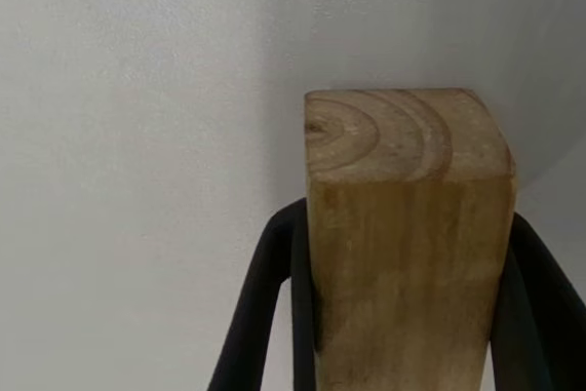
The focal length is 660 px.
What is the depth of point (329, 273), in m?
0.096
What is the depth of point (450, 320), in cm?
10.2
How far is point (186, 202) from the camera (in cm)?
13.6
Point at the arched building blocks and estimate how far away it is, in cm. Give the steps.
Position in the image: (405, 273)
Opposite edges: (312, 271), (502, 267)
Apparent span = sqrt((502 - 312)^2 + (271 - 267)^2) = 190 px
True span: about 2.8 cm
Distance = focal length * true span / apparent span = 660 * 2.8 / 190 = 9.7 cm
